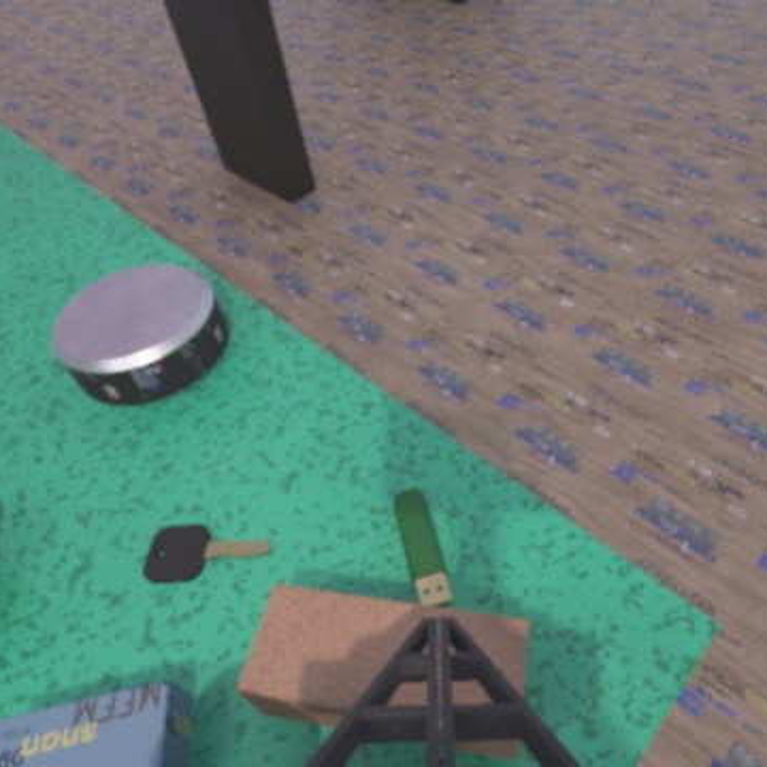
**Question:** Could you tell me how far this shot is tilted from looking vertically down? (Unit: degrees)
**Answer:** Approx. 43°.

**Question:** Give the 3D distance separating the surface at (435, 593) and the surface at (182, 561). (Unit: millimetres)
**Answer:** Approx. 110 mm.

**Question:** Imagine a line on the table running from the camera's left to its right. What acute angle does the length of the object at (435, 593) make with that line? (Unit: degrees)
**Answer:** Approx. 78°.

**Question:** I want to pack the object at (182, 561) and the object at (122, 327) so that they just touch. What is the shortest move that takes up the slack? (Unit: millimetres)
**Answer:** Approx. 77 mm.

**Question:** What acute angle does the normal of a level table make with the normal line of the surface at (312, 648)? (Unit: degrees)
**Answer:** Approx. 0°.

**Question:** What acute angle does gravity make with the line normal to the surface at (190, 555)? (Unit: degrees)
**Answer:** Approx. 1°.

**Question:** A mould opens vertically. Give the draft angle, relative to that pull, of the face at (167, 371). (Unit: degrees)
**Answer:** Approx. 0°.

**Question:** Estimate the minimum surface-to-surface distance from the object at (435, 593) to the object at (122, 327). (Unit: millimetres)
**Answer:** Approx. 133 mm.

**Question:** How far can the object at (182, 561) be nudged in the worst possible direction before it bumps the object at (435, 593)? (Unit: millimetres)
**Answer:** Approx. 54 mm.

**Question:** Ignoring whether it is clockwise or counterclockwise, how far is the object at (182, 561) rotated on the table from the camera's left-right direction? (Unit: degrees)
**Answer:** Approx. 3°.

